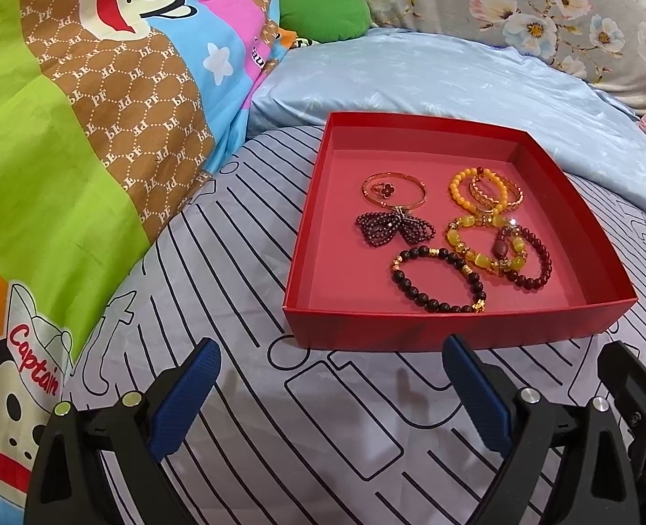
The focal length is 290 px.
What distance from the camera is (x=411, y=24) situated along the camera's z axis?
738 mm

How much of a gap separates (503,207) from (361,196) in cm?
13.7

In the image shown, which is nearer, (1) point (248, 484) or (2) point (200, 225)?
(1) point (248, 484)

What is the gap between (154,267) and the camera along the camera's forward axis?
21.9 cm

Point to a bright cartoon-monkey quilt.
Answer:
(73, 116)

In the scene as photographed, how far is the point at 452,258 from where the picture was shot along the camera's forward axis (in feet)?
0.653

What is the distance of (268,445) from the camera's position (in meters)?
0.135

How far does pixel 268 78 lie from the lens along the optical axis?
16.70 inches

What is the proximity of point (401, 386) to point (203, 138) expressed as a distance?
1.061 feet

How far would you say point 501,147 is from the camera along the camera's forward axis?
0.904 feet

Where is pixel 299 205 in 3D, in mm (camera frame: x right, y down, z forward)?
(-21, -52, 259)

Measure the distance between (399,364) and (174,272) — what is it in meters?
0.186

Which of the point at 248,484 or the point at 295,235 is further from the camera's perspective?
the point at 295,235

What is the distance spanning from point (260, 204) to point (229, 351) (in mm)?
143

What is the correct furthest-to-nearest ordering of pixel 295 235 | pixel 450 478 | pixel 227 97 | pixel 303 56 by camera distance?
pixel 303 56, pixel 227 97, pixel 295 235, pixel 450 478

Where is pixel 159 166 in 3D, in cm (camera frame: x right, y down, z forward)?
(-16.2, -9.3, 23.7)

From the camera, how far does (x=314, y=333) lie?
151 millimetres

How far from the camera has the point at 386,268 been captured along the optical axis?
20.6cm
